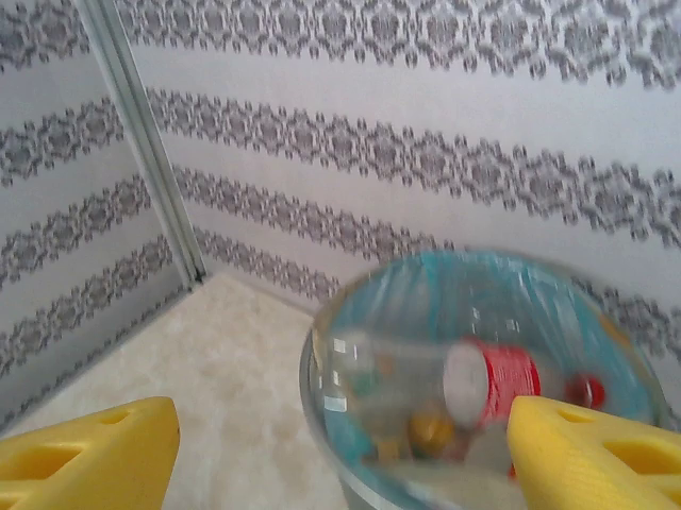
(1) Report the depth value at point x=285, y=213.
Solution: 655 millimeters from the camera.
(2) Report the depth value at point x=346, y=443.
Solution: 283 millimeters from the camera.
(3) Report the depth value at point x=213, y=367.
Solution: 686 millimeters from the camera.
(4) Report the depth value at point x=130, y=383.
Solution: 670 millimeters from the camera.
